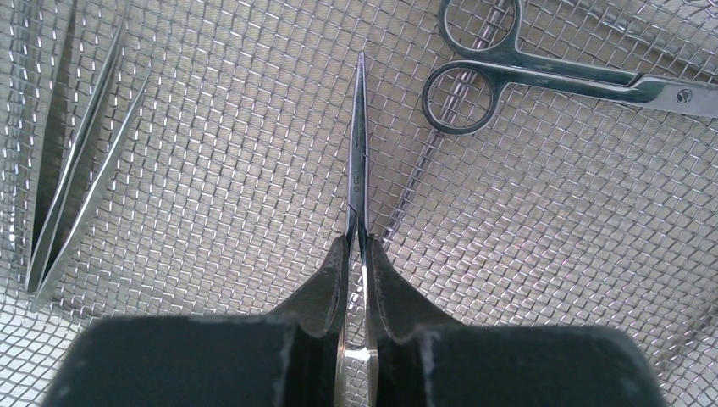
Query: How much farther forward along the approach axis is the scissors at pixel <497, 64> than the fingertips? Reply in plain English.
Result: Only counting the approach direction, the scissors at pixel <497, 64> are forward of the fingertip plane by 3.7 cm.
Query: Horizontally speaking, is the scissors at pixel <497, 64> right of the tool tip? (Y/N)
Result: Y
